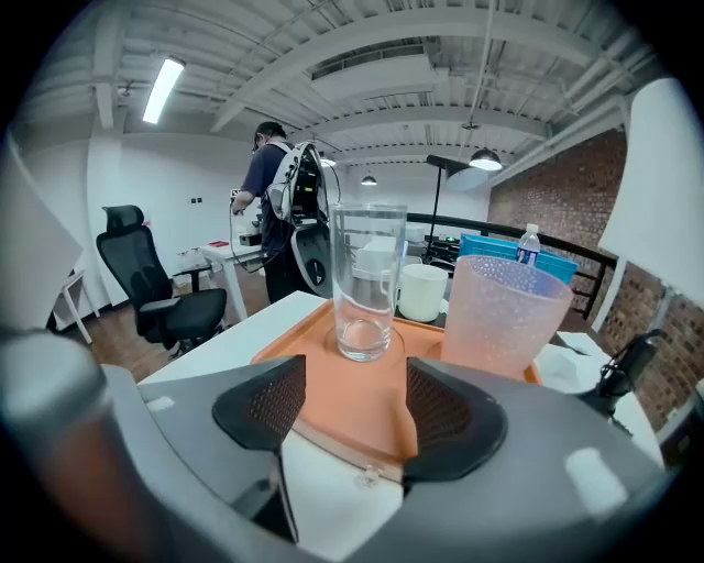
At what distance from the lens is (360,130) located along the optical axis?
3.17 metres

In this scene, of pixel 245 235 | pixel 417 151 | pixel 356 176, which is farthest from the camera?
pixel 356 176

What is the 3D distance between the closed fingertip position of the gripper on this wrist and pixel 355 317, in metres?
0.04

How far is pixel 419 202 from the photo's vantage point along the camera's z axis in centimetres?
454.1

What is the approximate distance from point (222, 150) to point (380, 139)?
3749mm

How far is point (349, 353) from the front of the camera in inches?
5.68

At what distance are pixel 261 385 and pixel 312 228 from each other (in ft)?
2.99

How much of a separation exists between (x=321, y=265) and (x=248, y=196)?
0.56 metres

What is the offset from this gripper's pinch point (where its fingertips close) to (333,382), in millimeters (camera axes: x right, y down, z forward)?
(-10, 30, 12)

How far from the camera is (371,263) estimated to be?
4.60 inches

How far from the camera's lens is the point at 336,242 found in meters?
0.12

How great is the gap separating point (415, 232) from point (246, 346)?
827mm

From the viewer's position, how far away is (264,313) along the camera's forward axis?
31.3 cm

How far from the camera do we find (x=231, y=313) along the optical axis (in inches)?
61.68

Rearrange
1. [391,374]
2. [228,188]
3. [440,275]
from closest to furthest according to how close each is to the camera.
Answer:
[391,374]
[440,275]
[228,188]

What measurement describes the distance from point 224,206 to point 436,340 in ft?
13.04

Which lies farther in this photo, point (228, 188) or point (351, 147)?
point (351, 147)

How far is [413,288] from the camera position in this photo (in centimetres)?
29.5

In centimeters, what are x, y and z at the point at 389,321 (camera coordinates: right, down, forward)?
(3.1, 3.9, 14.3)

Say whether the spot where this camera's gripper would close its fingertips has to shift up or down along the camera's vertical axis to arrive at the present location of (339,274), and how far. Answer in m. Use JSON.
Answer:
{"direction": "up", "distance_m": 0.056}

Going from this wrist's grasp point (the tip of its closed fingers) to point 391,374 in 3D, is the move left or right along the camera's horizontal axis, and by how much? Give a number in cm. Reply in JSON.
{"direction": "right", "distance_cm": 3.7}

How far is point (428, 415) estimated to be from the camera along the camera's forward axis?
0.08 meters

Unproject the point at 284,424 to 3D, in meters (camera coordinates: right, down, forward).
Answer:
(-0.042, 0.088, 0.075)

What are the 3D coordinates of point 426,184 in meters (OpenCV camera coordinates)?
(2.123, -2.788, 4.341)

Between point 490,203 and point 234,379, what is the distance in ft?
20.86

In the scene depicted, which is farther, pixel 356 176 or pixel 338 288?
pixel 356 176

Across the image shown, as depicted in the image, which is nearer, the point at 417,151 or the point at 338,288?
the point at 338,288
